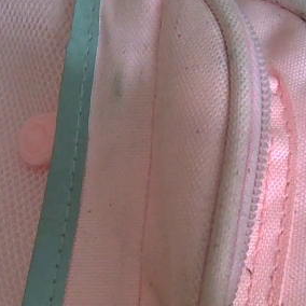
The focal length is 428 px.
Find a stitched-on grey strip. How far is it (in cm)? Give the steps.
Position in the image: (60, 201)
Opposite edges: (42, 208), (79, 215)
Size in pixels = sqrt((79 - 42)^2 + (215 - 208)^2) = 38 px
Physical size: about 1.1 cm
Distance from the camera = focal length * physical size / size in pixels = 428 * 1.1 / 38 = 12.4 cm
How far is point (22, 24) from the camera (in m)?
0.123
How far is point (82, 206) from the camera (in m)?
0.116
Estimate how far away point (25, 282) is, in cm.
11.7
